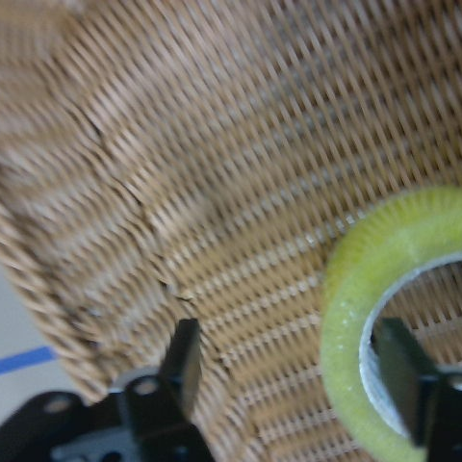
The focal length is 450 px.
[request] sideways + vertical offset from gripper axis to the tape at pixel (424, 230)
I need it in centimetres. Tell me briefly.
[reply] Correction is 4.6cm right and 3.8cm up.
